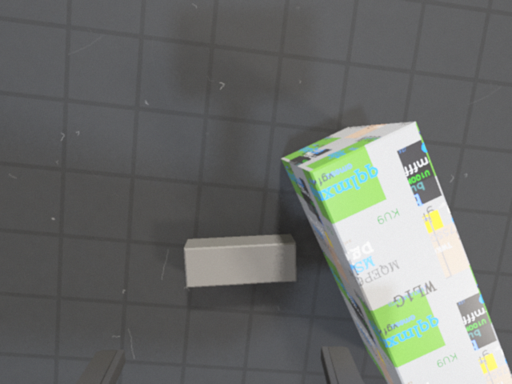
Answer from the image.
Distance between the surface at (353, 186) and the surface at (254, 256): 8.1cm
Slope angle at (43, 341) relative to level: 0 deg
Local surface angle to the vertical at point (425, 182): 90 deg
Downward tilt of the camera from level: 81 deg
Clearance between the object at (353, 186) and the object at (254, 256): 1.3cm
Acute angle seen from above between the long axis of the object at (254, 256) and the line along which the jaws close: 1 deg
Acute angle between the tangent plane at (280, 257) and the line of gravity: 90 deg
